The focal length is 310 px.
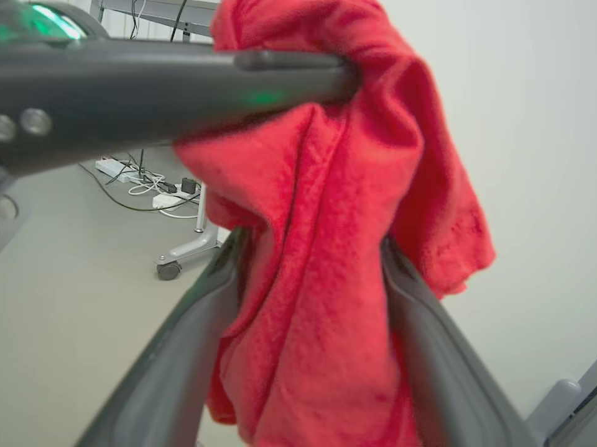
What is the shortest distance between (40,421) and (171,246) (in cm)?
59.9

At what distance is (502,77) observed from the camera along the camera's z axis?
19.13 inches

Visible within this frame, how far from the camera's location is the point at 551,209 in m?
0.489

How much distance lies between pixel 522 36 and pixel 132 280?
1.034 metres

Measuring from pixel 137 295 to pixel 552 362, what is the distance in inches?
37.62

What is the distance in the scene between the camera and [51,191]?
1211 mm

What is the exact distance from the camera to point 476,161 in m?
0.537

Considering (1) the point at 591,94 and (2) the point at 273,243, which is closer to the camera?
(2) the point at 273,243

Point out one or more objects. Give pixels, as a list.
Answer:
- red garment [316, 280]

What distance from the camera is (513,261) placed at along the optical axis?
1.773ft

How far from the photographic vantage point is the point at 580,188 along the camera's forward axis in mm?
460

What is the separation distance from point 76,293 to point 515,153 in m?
1.024

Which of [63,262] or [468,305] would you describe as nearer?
[468,305]

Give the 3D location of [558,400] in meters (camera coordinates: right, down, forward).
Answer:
(0.501, 0.345, 0.543)

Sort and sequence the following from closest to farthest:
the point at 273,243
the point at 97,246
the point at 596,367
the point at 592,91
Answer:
the point at 273,243 → the point at 592,91 → the point at 596,367 → the point at 97,246

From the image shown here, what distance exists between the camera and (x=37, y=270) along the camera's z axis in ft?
2.704

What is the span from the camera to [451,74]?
0.527 metres

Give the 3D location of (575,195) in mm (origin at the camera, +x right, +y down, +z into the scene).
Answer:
(455, -47, 465)
